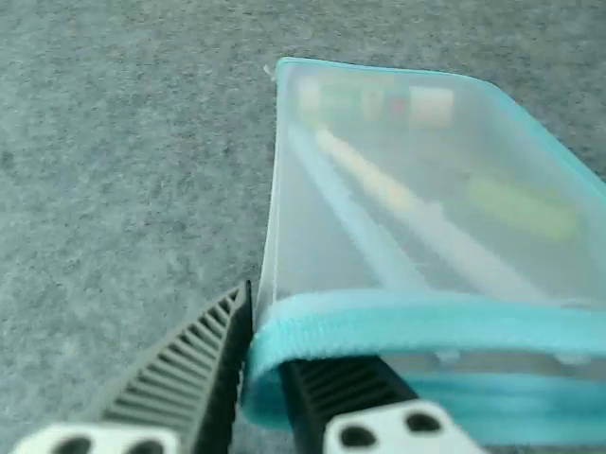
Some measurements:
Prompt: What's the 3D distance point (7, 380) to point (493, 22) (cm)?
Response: About 35.3 cm.

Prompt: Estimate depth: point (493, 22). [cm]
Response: About 29.5 cm.

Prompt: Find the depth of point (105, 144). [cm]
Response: About 24.9 cm.

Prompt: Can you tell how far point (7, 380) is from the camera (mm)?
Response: About 191 mm.

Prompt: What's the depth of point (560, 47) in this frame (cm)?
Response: About 28.3 cm.

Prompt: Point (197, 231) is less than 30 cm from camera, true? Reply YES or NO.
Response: YES.

